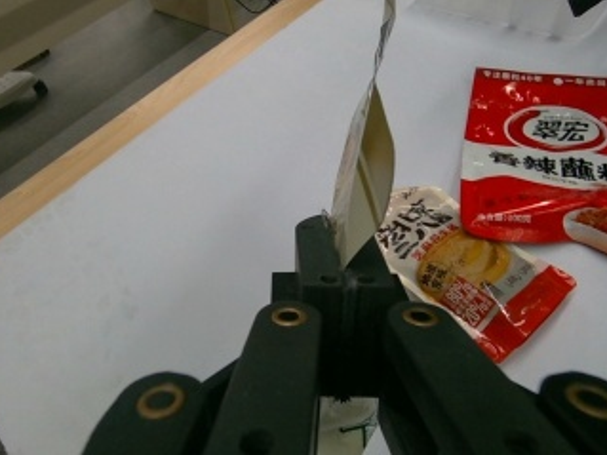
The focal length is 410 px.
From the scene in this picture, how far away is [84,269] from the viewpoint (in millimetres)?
364

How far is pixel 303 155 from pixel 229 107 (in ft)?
0.410

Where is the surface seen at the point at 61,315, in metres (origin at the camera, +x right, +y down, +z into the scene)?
(-0.204, 0.074, 0.339)

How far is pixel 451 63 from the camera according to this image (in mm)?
471

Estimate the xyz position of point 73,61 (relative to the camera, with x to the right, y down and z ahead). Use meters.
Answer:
(-1.034, -0.743, 1.801)

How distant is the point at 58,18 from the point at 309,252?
1521 millimetres

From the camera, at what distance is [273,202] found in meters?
0.383

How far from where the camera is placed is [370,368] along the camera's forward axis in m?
0.084

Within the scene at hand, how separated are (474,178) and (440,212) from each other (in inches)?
1.80

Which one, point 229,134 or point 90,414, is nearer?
point 90,414

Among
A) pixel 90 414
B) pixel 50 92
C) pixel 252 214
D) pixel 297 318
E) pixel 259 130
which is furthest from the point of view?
pixel 50 92

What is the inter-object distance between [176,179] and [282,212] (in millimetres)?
124

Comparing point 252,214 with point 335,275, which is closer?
point 335,275

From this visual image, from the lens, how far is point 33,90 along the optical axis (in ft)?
5.466

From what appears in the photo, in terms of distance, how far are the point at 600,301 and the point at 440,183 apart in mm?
147

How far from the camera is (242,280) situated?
33.7cm

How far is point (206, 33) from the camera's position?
1.801 meters

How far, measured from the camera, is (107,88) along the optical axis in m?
1.639

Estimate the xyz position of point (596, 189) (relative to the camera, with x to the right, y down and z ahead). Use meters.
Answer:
(0.225, -0.029, 0.325)

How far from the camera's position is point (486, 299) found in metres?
0.280

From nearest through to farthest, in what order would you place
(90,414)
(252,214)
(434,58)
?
(90,414) < (252,214) < (434,58)

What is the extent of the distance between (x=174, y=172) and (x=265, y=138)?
102mm

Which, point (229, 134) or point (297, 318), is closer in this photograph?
point (297, 318)
